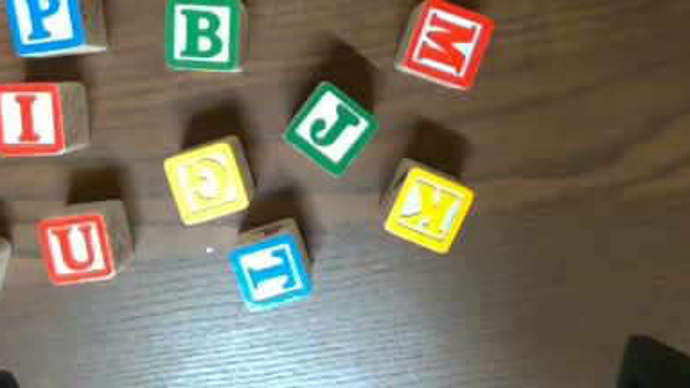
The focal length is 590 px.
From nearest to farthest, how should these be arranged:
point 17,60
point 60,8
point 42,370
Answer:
point 60,8 → point 17,60 → point 42,370

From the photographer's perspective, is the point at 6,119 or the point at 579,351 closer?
the point at 6,119

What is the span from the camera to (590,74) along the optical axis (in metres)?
0.278

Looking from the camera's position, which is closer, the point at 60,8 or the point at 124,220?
the point at 60,8

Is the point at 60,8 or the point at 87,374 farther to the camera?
the point at 87,374

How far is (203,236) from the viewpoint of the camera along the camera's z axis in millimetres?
284

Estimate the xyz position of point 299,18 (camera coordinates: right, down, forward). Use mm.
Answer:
(-21, -81, 267)

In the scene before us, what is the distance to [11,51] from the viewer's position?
26.2 centimetres

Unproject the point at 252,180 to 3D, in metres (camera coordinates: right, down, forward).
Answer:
(-0.045, -0.007, 0.280)

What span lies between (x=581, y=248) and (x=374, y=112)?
0.401 ft

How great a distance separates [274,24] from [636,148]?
18.1cm

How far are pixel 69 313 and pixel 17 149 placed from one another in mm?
93

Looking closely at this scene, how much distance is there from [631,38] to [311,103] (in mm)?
152

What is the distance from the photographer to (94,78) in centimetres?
26.6

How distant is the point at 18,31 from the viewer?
0.763 ft

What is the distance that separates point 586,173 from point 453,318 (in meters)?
0.096

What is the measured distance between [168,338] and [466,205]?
16.3 centimetres

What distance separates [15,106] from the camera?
0.238 m

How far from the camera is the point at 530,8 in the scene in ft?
0.889

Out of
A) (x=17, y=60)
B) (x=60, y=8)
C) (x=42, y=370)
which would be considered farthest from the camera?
(x=42, y=370)

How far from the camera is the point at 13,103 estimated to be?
23.8 cm

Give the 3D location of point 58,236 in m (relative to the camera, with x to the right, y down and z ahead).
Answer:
(-0.127, 0.019, 0.250)

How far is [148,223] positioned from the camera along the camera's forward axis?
0.923ft
